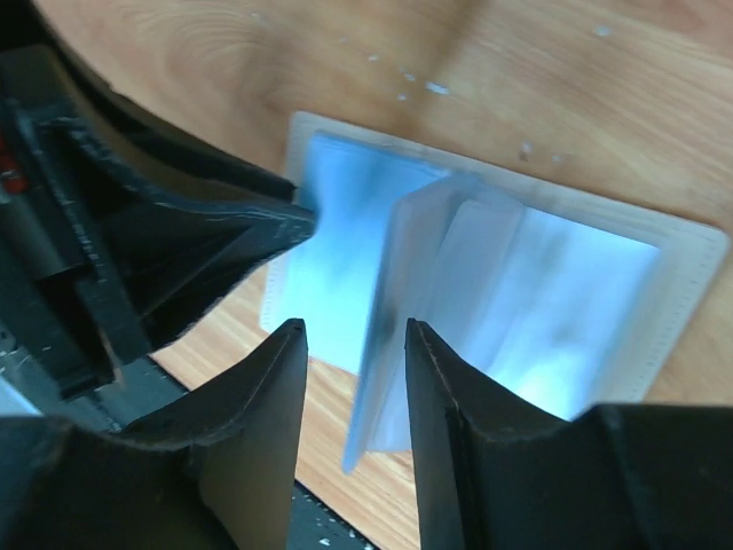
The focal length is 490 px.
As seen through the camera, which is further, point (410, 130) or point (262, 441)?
point (410, 130)

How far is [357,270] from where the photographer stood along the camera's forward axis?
0.209 m

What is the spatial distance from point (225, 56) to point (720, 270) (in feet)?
0.662

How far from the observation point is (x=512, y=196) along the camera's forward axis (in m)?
0.176

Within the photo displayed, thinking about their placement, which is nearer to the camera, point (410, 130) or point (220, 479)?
point (220, 479)

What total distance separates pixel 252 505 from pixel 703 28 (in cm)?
16.9

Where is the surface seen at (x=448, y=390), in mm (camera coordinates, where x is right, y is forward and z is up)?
(15, 90, -21)

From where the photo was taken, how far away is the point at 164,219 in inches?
5.60

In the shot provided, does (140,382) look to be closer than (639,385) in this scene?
No

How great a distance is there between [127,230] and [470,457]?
115 mm

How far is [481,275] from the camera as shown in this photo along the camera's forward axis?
179 mm

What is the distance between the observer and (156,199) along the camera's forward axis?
12.0cm

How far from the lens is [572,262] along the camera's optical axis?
17.0 centimetres

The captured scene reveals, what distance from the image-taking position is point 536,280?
0.578 feet

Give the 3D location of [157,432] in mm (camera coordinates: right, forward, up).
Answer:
(-28, 65, -21)

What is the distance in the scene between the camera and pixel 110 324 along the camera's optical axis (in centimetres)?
13.7

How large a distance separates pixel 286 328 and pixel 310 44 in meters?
0.119

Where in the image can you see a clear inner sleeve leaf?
(395, 308)
